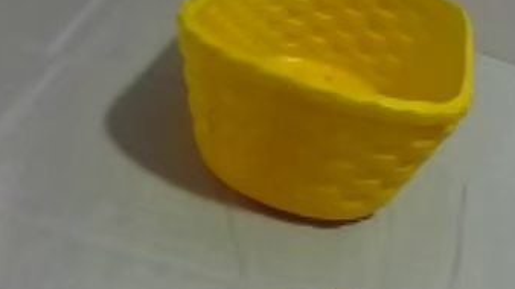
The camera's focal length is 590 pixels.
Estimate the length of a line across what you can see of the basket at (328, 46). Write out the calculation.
Actual size ≈ 17.6 cm
Opposite edges: (180, 13), (439, 142)
Apparent size = √((439 − 180)² + (142 − 13)²) = 289 px
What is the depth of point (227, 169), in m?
0.386
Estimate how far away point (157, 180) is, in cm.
39.7
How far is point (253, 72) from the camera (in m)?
0.316
